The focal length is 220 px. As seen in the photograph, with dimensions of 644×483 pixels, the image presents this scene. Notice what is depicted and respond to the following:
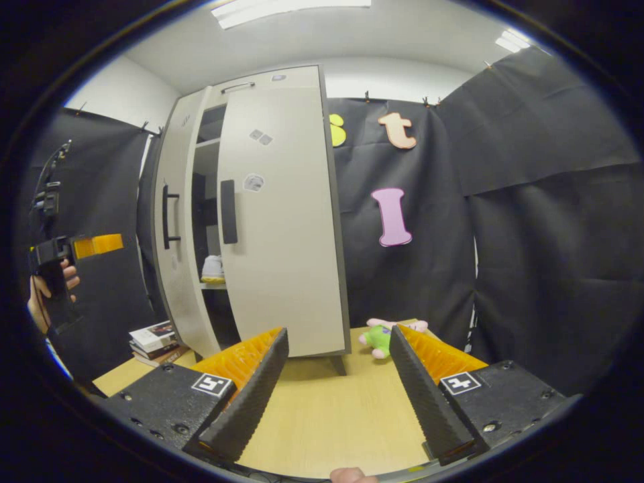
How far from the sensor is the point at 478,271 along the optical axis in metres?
0.960

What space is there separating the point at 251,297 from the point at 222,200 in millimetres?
243

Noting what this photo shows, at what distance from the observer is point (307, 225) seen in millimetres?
473

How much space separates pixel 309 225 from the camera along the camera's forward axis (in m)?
0.474

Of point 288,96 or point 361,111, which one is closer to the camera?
point 288,96

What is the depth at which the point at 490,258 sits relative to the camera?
0.857 metres

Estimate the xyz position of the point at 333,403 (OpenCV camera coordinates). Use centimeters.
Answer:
(2.1, 45.0, 38.6)

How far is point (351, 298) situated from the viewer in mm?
1031

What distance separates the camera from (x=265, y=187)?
44.7 cm

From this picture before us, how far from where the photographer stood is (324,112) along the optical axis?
19.13 inches

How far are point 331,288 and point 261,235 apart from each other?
0.209 m

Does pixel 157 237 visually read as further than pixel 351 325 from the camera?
No

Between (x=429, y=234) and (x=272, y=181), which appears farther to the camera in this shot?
(x=429, y=234)

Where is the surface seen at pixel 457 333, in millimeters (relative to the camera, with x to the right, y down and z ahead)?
(811, 628, 1005)

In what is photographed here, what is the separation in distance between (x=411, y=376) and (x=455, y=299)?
1190mm

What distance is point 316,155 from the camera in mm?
479

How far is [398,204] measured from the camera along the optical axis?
1.005m

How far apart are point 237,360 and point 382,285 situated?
1007mm

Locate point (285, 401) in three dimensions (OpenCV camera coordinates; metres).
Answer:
(-0.102, 0.459, 0.398)

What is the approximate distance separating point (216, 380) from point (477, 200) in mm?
1229

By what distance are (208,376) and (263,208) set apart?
41.2cm
